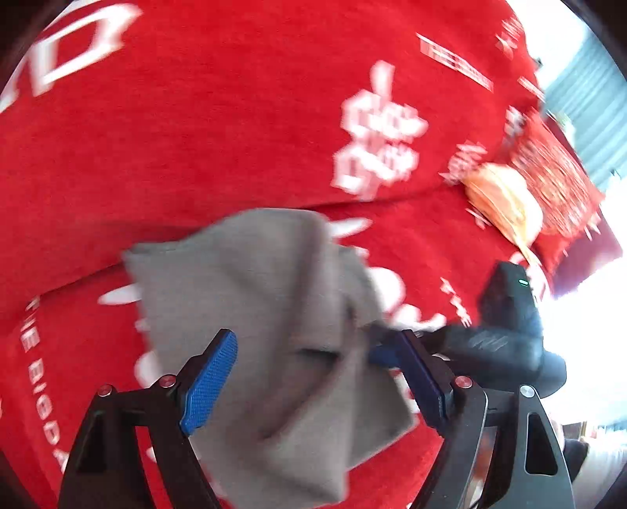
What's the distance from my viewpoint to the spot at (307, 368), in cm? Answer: 21.6 cm
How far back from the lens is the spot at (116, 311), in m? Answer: 0.208 m
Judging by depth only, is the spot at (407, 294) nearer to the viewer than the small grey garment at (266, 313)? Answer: no
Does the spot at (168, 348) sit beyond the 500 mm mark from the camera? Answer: no
